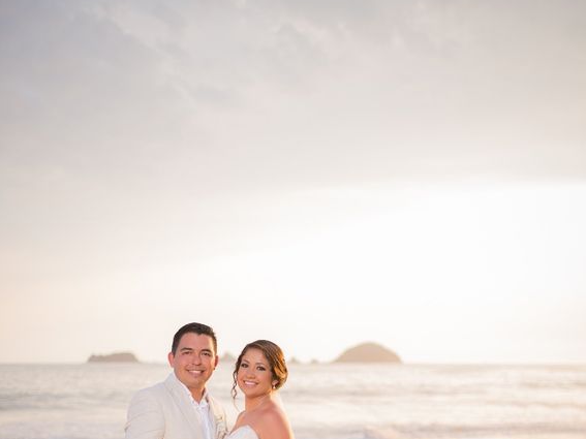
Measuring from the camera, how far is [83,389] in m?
43.4

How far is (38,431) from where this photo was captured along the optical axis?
2254cm

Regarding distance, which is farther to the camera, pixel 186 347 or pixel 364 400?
pixel 364 400

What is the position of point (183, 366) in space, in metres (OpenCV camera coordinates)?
(-0.77, 1.03, 4.32)

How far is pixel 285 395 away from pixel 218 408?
41931mm

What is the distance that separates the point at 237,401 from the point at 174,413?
3505cm

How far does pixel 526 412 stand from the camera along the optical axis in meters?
32.2

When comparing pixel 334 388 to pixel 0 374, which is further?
pixel 0 374

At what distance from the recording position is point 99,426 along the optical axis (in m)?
23.9

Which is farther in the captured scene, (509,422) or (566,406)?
(566,406)

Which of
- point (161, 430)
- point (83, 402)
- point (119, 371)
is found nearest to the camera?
point (161, 430)

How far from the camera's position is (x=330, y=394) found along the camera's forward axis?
46.1 metres

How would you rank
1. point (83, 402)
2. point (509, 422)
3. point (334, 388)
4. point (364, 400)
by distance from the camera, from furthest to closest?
point (334, 388), point (364, 400), point (83, 402), point (509, 422)

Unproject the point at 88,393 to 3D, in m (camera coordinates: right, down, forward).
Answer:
(-13.74, 11.69, 41.11)

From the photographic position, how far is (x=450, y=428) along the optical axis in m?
25.2

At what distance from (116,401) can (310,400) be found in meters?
12.5

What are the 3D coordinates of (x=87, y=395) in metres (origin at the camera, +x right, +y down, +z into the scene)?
(-13.31, 11.40, 39.62)

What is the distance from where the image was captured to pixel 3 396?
124 feet

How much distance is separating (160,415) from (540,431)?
24002 millimetres

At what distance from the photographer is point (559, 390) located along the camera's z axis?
4949 centimetres

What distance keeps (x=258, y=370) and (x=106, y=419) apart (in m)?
23.7

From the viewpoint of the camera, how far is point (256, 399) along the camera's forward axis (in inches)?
194

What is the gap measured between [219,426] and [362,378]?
7142 cm
